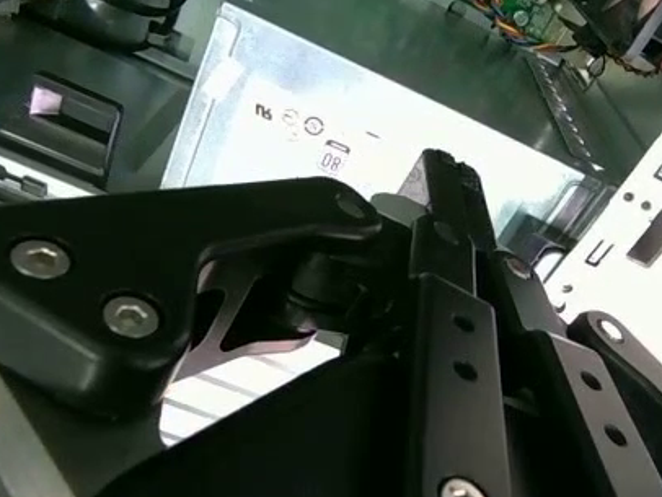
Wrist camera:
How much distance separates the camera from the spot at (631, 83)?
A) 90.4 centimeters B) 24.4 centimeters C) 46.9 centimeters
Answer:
B
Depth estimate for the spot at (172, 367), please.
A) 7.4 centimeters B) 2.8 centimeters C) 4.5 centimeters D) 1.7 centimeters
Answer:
A
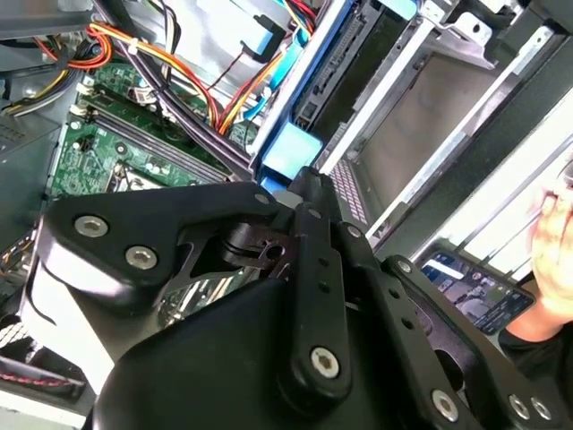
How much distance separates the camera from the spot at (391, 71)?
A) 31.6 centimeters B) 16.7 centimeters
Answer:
B
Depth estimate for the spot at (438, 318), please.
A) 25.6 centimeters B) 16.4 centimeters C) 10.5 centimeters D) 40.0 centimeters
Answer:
C
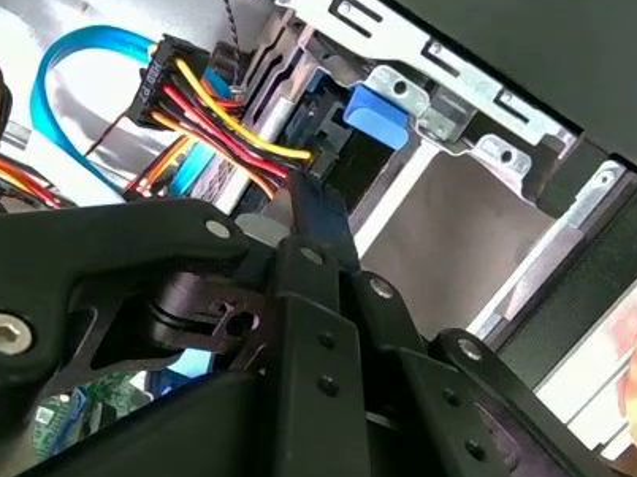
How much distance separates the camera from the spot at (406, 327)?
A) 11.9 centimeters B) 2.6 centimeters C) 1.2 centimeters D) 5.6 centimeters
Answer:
A
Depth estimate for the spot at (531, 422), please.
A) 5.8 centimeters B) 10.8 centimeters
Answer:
B
